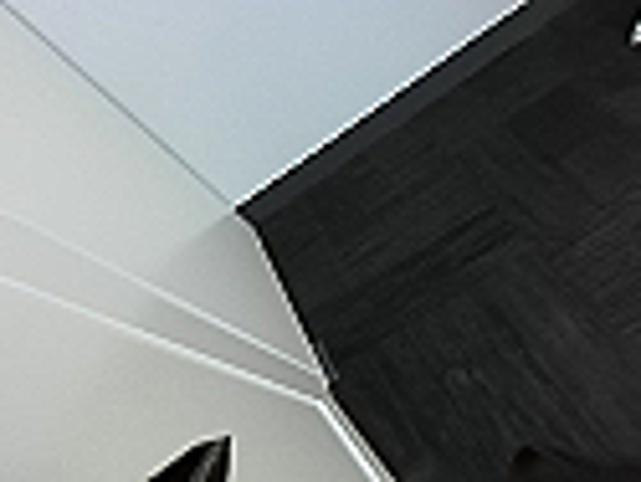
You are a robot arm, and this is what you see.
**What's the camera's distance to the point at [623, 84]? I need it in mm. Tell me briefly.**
The depth is 1055 millimeters.

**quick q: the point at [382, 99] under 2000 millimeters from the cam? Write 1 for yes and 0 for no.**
1

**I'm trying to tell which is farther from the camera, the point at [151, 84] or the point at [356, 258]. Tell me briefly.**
The point at [356, 258] is the more distant one.

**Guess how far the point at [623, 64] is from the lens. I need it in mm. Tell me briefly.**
Roughly 1075 millimeters.

